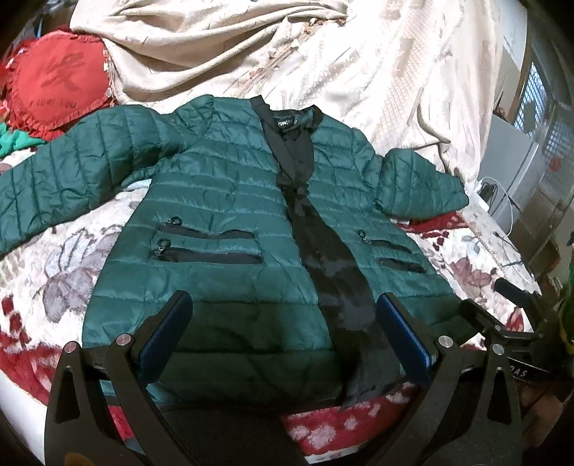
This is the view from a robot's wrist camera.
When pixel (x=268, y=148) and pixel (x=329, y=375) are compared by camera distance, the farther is pixel (x=268, y=148).
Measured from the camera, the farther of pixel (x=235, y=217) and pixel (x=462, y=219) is pixel (x=462, y=219).
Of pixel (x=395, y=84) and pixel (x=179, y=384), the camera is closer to pixel (x=179, y=384).
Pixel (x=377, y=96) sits 50.6 centimetres from the camera.
